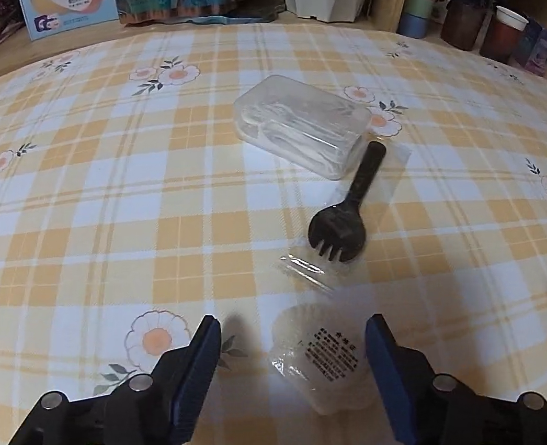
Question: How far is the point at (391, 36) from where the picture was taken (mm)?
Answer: 358

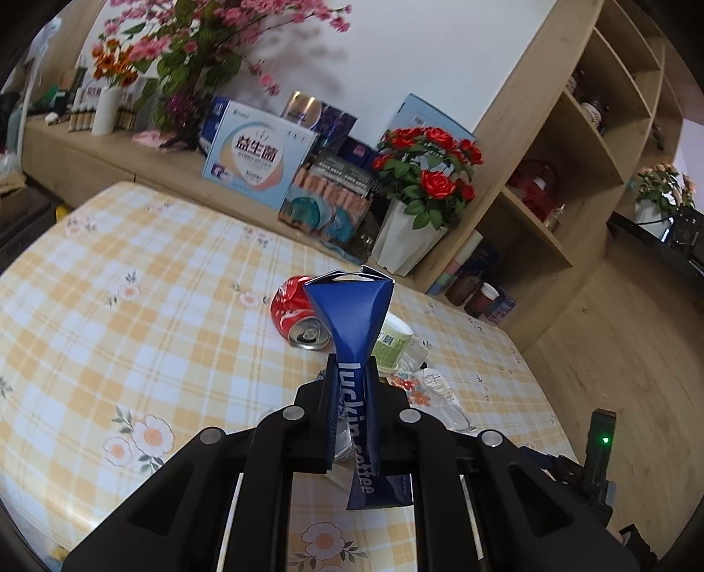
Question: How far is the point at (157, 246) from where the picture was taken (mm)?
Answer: 329

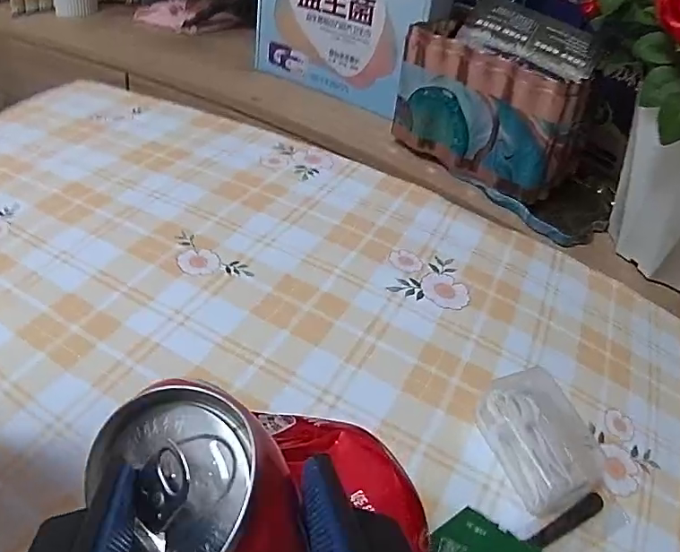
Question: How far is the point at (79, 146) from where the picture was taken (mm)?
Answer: 484

